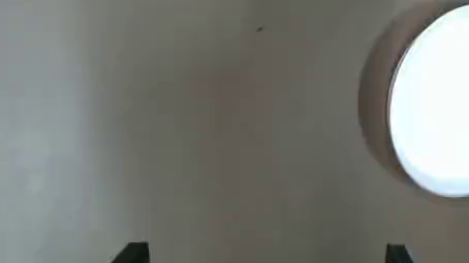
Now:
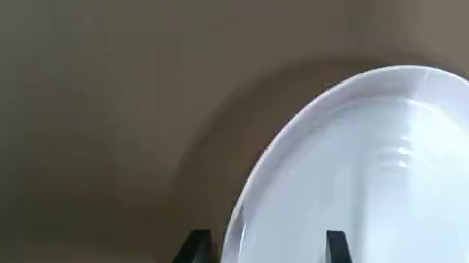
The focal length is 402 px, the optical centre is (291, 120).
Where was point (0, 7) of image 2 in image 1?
out of view
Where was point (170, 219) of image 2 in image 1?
[364, 77]
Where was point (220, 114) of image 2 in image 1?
[387, 28]
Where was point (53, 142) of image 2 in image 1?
[322, 39]
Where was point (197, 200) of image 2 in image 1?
[376, 69]
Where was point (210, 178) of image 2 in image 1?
[381, 59]
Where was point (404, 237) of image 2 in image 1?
out of view
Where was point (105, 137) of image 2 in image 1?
[341, 37]
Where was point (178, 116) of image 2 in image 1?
[370, 28]
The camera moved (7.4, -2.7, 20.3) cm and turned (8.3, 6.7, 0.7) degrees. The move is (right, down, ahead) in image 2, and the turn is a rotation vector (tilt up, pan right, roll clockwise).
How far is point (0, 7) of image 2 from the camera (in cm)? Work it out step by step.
In image 1: out of view, so can't triangulate
Depth ≈ 13.9 cm
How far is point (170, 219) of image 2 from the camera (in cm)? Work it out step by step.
In image 1: (364, 77)
Lens distortion: small
Corrected for the turn = (364, 77) rotated by (-8.3, -6.7, -0.7) degrees = (316, 135)
Disparity in x = 316 − 170 = 146 px
Pixels from centre = 316 − 291 = 25 px
Depth = (focal length × move right − pixels from centre × move ahead) ÷ disparity = (402 × 7.4 − 25 × 20.3) ÷ 146 = (2974.8 − 507.5) ÷ 146 = 2467.3 ÷ 146 = 16.9 cm
